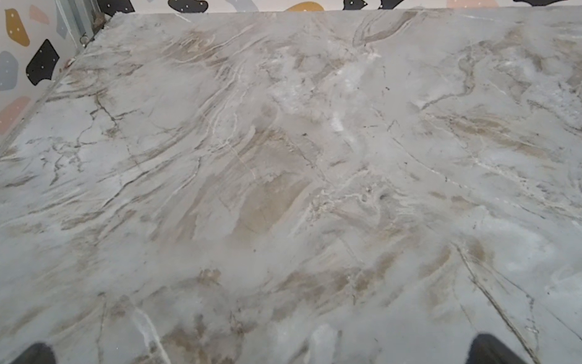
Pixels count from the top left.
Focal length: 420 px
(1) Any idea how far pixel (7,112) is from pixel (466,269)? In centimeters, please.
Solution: Approximately 43.3 centimeters.
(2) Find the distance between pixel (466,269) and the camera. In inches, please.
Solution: Depth: 9.4 inches.
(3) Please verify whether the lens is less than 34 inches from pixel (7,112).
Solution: Yep.
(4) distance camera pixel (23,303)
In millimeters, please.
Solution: Roughly 230 millimeters from the viewpoint.
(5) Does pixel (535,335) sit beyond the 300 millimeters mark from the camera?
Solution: Nope.
